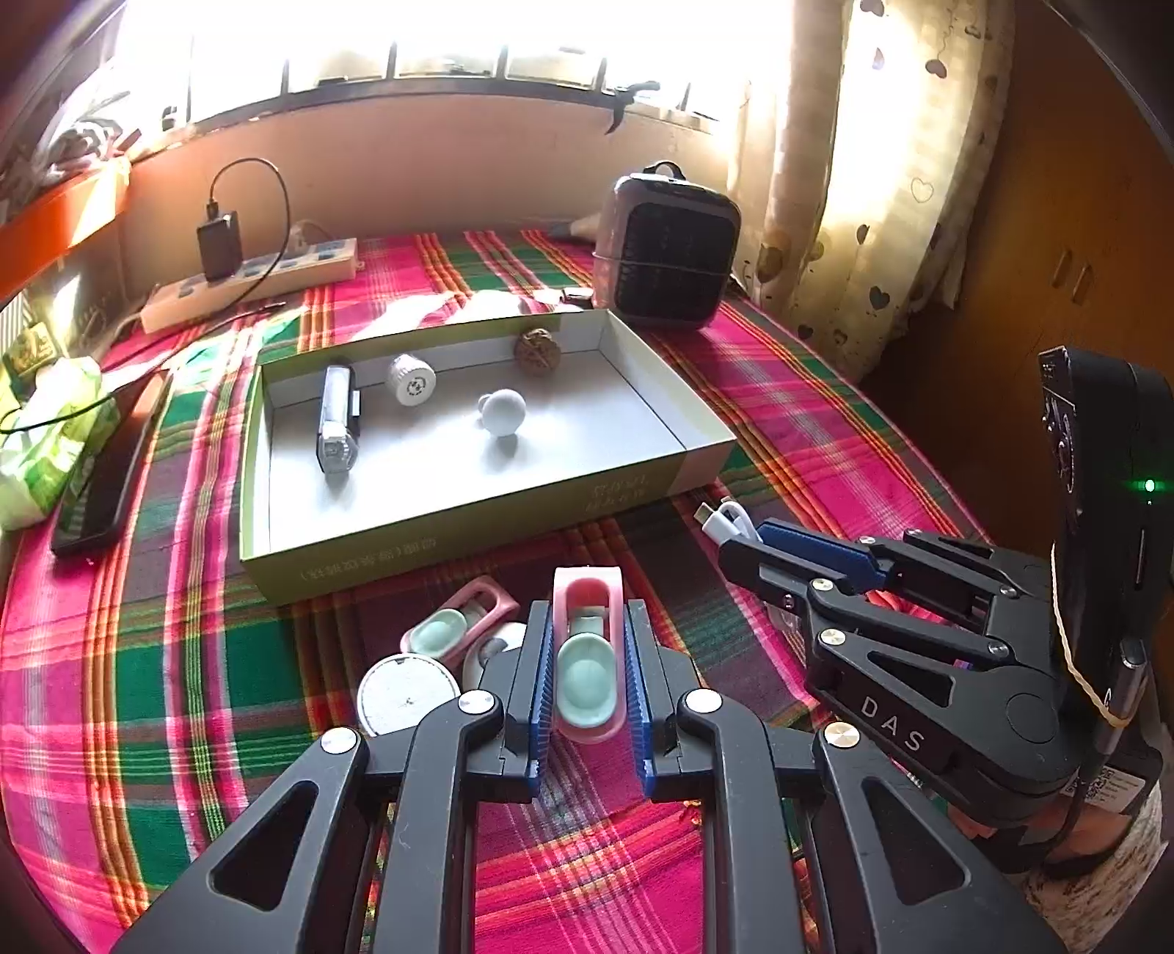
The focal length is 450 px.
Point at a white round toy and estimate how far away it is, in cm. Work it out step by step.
Location: (503, 409)
Edges: (497, 390), (508, 435)
Size in pixels = √((508 - 497)² + (435 - 390)²) = 46 px
True size ≈ 2.5 cm
Distance from the camera = focal length × true size / size in pixels = 450 × 2.5 / 46 = 24.5 cm
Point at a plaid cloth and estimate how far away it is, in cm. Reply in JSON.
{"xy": [234, 700], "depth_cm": 12.8}
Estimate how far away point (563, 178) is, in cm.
50.7
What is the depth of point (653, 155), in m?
0.52
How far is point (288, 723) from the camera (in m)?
0.13
